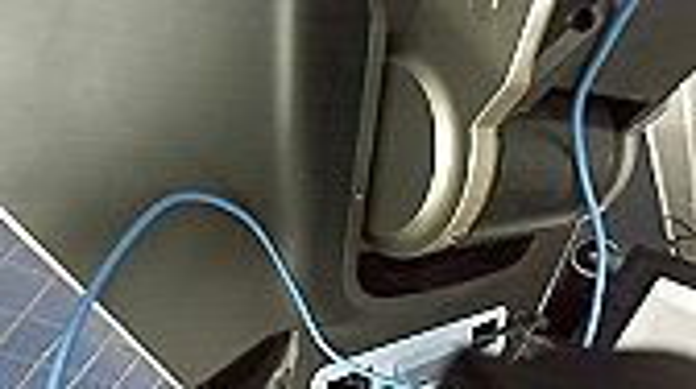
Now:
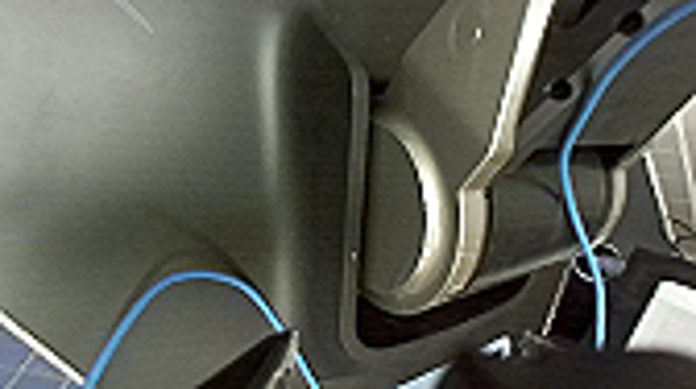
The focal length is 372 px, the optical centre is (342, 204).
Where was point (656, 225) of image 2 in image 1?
[656, 225]
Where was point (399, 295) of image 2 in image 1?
[401, 237]
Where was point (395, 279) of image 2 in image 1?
[399, 220]
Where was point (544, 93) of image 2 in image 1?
[566, 23]
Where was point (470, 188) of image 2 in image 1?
[482, 123]
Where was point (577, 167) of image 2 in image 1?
[589, 126]
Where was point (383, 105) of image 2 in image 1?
[399, 44]
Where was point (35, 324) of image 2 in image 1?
[44, 231]
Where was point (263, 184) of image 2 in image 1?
[274, 119]
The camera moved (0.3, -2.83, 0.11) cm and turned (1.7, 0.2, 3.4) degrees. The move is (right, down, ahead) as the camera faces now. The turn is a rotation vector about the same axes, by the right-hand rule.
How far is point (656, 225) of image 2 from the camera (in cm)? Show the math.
Same point in image 1: (656, 225)
Lens distortion: small
Corrected for the turn = (656, 225) rotated by (-1.7, -0.2, -3.4) degrees = (655, 217)
Disparity in y = 217 - 225 = -8 px, too small to triangulate
Estimated depth: about 145.1 cm
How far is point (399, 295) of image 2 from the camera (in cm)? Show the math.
Same point in image 1: (401, 237)
Lens distortion: small
Corrected for the turn = (401, 237) rotated by (-1.7, -0.2, -3.4) degrees = (402, 245)
Disparity in y = 245 - 295 = -50 px
Pixels from centre = 245 - 204 = 41 px
Depth = (focal length * move down - pixels from centre * move ahead) / disparity = (372 * (-2.83) - 41 * 0.11) / (-50) = (-1052.76 - 4.51) / (-50) = -1057.27 / (-50) = 21.1 cm
